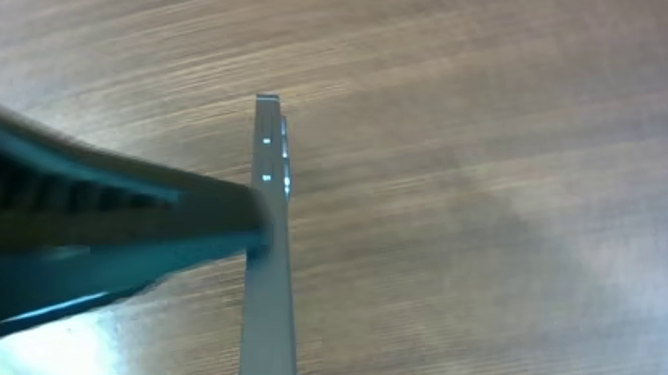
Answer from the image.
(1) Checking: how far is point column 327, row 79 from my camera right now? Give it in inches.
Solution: 12.3
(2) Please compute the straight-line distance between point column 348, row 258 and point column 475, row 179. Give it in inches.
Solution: 3.2
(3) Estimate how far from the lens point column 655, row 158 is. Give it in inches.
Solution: 12.0
